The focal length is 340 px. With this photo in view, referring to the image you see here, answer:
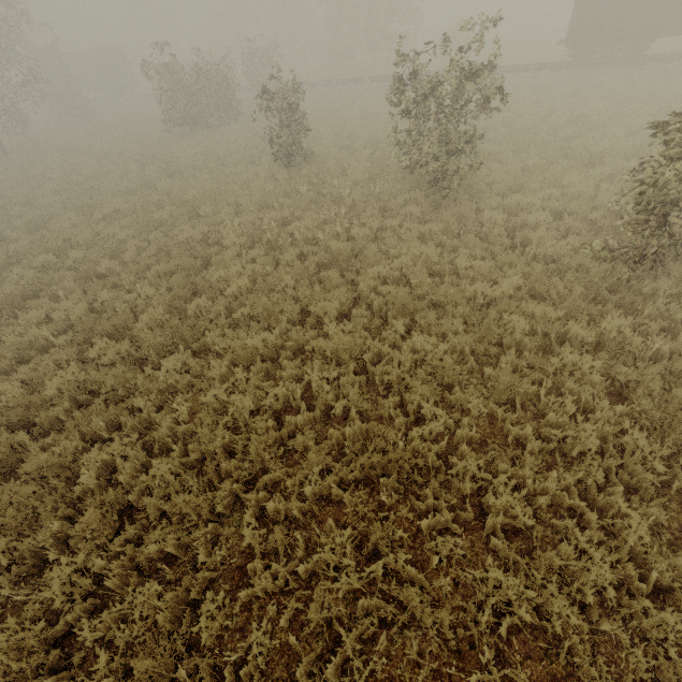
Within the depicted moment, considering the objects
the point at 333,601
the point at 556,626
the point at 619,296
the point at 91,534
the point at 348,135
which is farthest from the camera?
the point at 348,135

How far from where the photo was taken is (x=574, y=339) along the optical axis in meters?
5.79

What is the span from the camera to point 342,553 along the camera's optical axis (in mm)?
3930

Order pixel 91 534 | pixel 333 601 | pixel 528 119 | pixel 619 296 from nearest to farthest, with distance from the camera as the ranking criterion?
pixel 333 601
pixel 91 534
pixel 619 296
pixel 528 119

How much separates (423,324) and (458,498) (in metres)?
2.98

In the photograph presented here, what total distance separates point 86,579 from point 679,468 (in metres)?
7.30

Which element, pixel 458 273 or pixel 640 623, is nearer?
pixel 640 623

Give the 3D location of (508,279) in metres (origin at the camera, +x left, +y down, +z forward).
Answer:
(-3.26, -1.19, 6.67)

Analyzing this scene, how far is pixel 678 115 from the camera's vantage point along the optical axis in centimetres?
587

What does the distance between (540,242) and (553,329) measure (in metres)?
3.11

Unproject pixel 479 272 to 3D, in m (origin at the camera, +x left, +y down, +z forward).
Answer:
(-3.11, -1.54, 7.71)

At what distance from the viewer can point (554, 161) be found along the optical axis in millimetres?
10969

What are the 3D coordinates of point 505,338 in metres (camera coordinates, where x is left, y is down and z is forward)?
(-2.86, -0.04, 5.97)

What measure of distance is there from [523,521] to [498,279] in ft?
15.0

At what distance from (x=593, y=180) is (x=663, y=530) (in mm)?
9814

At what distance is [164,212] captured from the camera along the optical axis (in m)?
12.0

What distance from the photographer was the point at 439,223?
355 inches

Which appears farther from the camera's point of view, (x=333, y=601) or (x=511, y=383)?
(x=511, y=383)

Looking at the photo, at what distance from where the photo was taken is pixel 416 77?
357 inches

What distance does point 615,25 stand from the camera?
688 inches

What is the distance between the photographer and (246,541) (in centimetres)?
411

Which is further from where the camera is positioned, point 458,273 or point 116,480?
point 458,273
